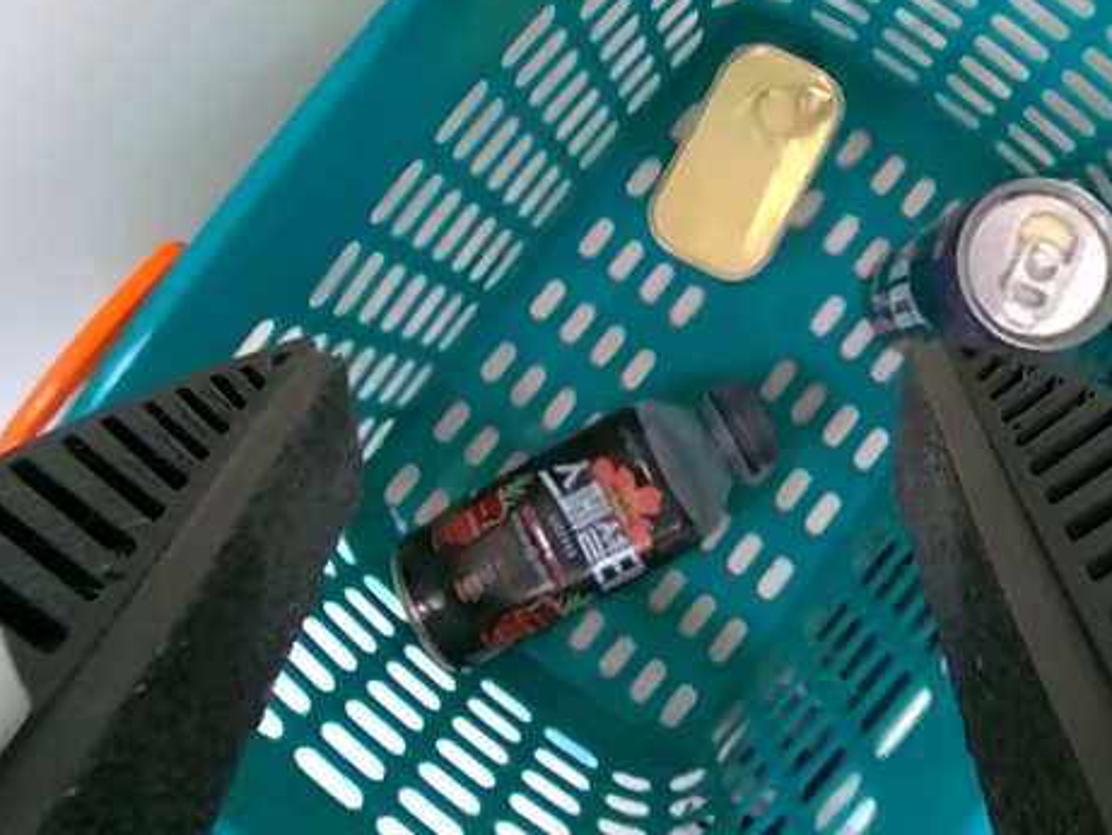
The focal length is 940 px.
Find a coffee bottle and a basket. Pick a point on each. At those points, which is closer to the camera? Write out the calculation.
Coffee bottle: at (556, 539), depth ≈ 36.9 cm
Basket: at (237, 235), depth ≈ 24.6 cm
Comparison: 24.6 < 36.9
Answer: basket
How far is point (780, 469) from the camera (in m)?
0.440
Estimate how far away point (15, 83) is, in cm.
29.2
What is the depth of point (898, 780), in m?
0.269
